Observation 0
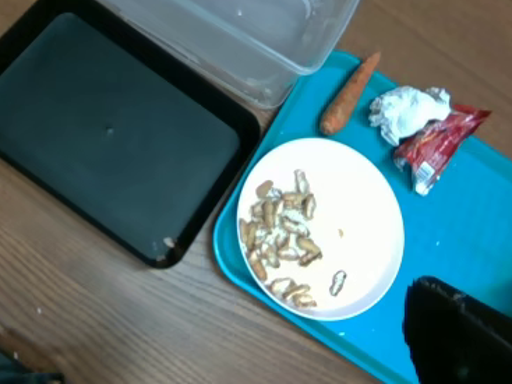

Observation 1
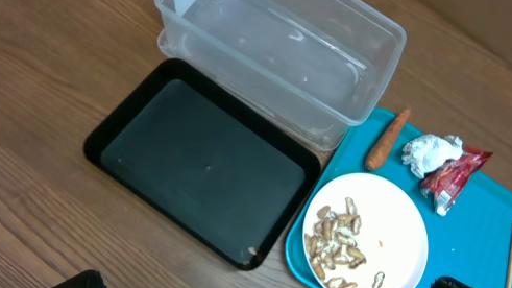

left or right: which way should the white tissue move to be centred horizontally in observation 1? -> left
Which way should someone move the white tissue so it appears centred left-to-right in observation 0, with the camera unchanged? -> left
